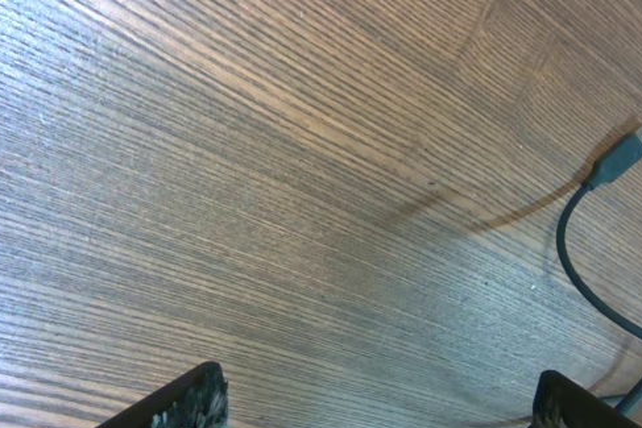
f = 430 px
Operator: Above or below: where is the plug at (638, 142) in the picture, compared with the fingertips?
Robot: The plug at (638, 142) appears above the fingertips in the picture.
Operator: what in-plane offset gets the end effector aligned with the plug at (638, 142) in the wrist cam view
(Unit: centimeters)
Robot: You'd go 13.7 cm to the right and 1.8 cm up.
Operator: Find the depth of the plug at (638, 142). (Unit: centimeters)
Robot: Somewhere near 22.9 cm.
